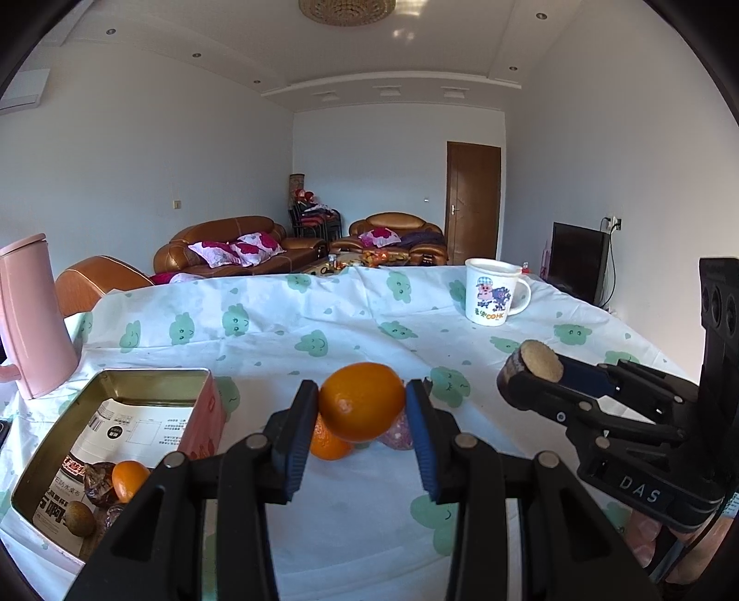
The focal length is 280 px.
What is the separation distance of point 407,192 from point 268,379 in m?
4.353

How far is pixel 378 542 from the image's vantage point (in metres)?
0.130

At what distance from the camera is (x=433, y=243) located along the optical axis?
358.0cm

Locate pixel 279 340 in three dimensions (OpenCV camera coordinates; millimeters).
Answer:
(-114, 34, 380)

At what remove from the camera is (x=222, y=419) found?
0.219 metres

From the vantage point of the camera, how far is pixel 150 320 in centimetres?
35.8

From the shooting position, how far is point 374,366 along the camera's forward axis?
4.78 inches

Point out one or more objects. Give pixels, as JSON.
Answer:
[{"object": "open pink tin", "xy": [60, 467]}]

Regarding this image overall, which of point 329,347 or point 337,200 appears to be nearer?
point 329,347

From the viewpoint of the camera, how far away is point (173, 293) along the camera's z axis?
40.0 cm

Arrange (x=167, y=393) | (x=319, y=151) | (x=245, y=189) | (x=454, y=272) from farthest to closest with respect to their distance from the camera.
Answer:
1. (x=319, y=151)
2. (x=245, y=189)
3. (x=454, y=272)
4. (x=167, y=393)

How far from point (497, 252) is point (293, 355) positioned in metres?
4.505

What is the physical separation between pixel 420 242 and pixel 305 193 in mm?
1977

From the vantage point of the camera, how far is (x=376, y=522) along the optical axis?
0.144 m

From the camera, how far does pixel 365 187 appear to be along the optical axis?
4.178 metres

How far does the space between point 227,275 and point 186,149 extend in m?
1.660

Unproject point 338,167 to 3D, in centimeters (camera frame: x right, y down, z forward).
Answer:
(-37.9, -244.1, 416.0)

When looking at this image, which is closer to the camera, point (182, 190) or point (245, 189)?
point (182, 190)
